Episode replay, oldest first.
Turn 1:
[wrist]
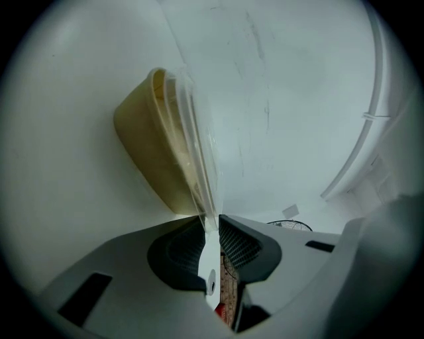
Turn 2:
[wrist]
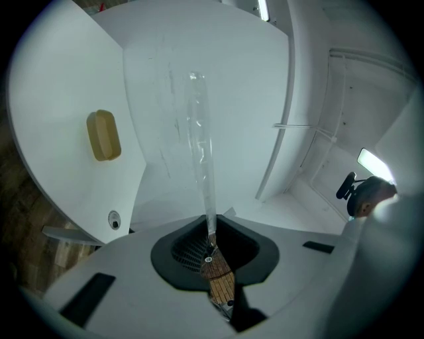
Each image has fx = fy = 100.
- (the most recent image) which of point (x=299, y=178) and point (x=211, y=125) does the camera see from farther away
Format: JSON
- {"result": "point (x=299, y=178)"}
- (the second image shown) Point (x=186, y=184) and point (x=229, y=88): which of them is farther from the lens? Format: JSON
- {"result": "point (x=186, y=184)"}
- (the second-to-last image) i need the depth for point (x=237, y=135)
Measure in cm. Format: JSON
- {"result_cm": 44.9}
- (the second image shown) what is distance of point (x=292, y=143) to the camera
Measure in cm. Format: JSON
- {"result_cm": 106.3}
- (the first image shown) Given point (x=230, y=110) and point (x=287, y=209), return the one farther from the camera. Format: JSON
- {"result": "point (x=287, y=209)"}
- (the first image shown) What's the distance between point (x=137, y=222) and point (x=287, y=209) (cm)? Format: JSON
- {"result_cm": 164.2}
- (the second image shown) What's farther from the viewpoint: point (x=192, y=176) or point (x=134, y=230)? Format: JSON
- {"result": "point (x=134, y=230)"}
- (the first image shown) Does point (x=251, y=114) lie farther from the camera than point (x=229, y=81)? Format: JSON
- {"result": true}
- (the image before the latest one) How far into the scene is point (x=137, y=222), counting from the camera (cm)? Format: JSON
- {"result_cm": 8.6}
